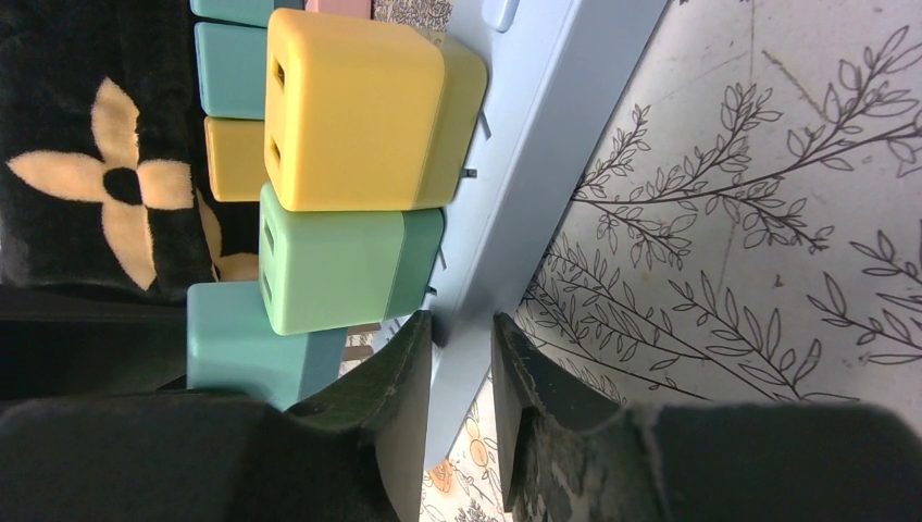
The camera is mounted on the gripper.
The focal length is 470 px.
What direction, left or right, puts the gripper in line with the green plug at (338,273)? Going by the photo, left.
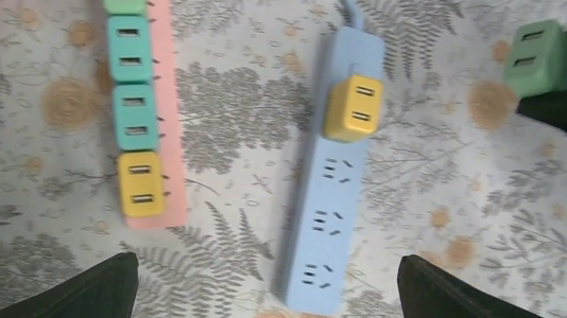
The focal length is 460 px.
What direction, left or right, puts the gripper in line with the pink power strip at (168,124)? Going by the photo, left.
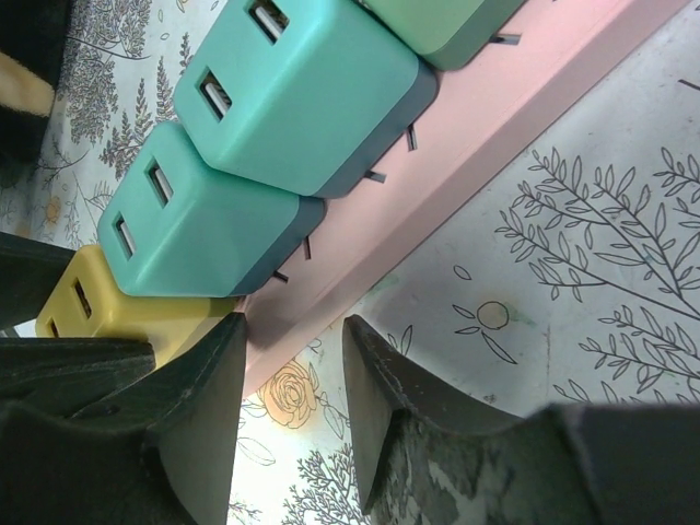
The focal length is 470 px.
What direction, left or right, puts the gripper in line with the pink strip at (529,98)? Going by the photo, right.
